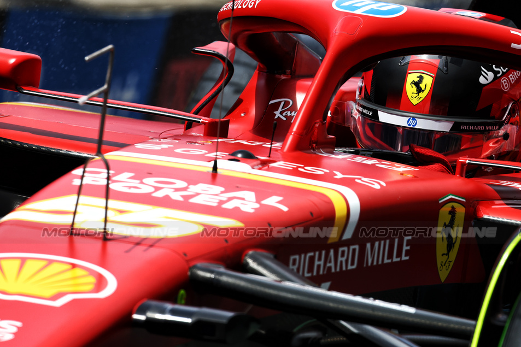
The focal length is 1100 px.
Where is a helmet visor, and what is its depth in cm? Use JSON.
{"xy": [428, 131], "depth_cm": 184.1}
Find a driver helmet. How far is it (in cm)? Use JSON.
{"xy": [441, 106], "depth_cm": 184.7}
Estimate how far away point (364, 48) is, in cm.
167.2
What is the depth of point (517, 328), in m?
1.078
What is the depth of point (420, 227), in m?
1.469
